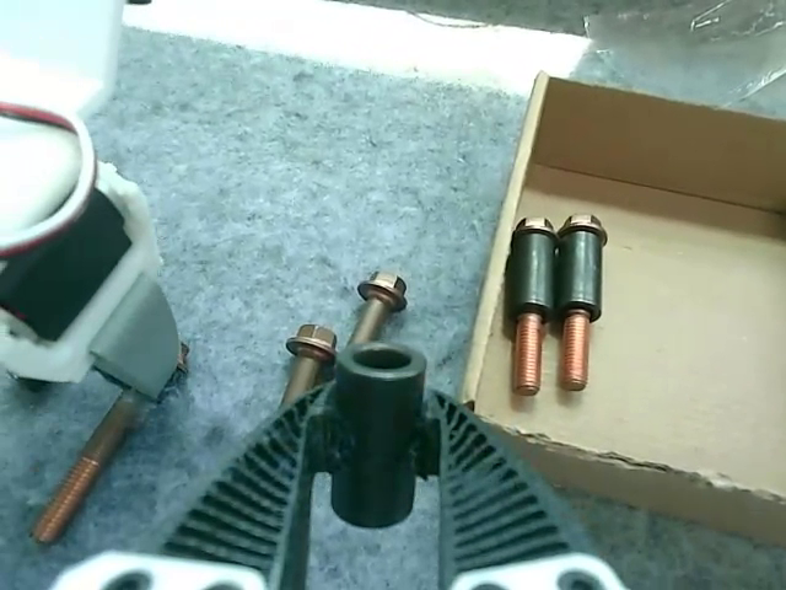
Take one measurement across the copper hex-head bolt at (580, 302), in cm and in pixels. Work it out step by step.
True span ≈ 1.6 cm
Edges: (558, 301), (601, 303)
Apparent span = sqrt((601 - 558)^2 + (303 - 301)^2) = 43 px
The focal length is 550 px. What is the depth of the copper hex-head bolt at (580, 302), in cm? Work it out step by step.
Distance = focal length * true span / apparent span = 550 * 1.6 / 43 = 20.5 cm
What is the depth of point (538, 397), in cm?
20.8
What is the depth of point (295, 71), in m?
0.307
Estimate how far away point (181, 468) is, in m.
0.192
